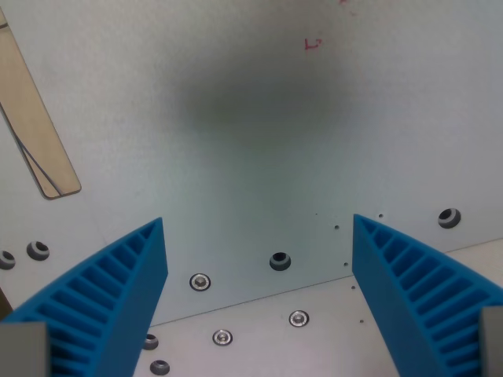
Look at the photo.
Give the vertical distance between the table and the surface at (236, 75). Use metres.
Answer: 0.000
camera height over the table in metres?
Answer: 0.339
